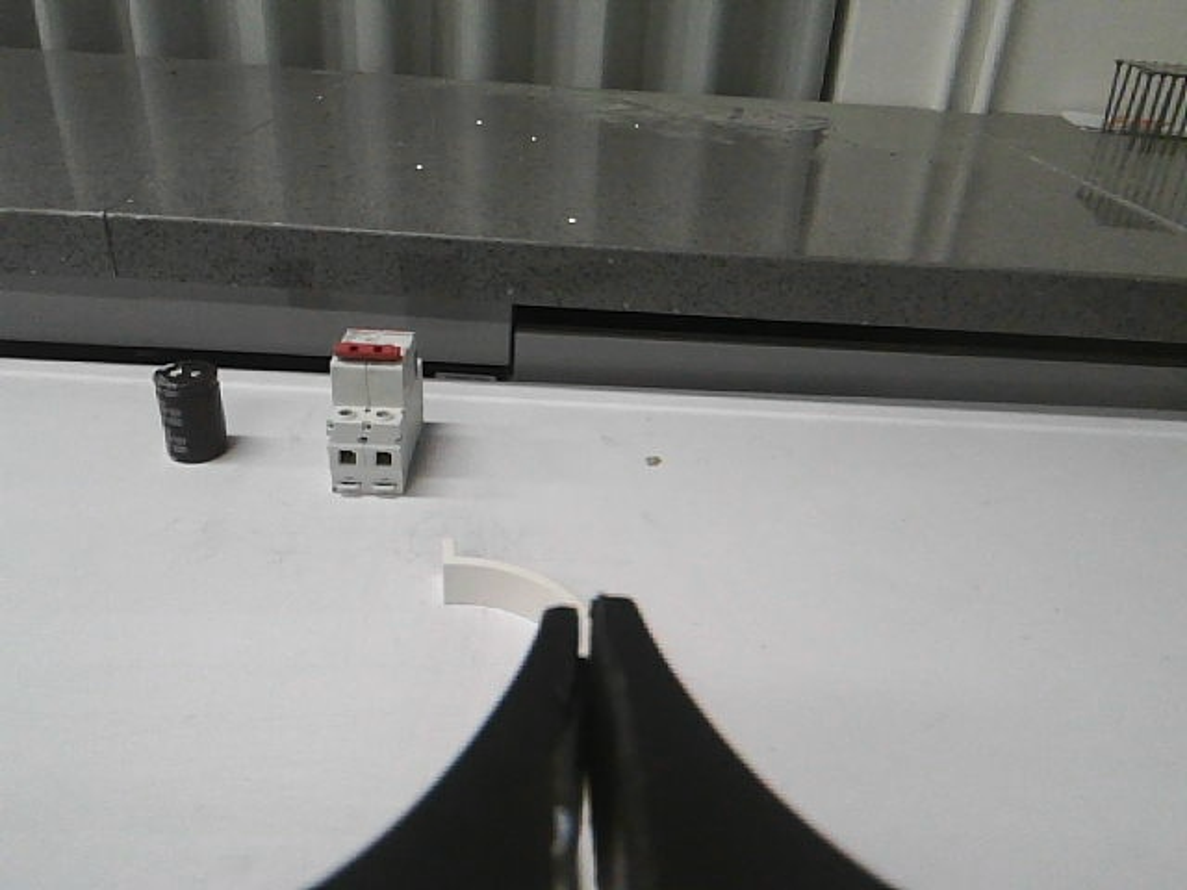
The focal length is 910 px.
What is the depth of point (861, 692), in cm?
36.7
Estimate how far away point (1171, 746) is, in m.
0.354
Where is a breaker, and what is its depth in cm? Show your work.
Position in the image: (377, 384)
Opposite edges: (371, 493), (378, 330)
Span in pixels = √((378 - 371)² + (493 - 330)²) = 163 px
Physical span ≈ 8.3 cm
Distance from the camera = focal length × physical span / span in pixels = 910 × 8.3 / 163 = 46.3 cm
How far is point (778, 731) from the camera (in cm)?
34.6
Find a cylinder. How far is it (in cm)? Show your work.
Position in the image: (188, 394)
Opposite edges: (183, 362), (200, 461)
Span in pixels = √((200 - 183)² + (461 - 362)²) = 100 px
Physical span ≈ 5.2 cm
Distance from the camera = focal length × physical span / span in pixels = 910 × 5.2 / 100 = 47.3 cm
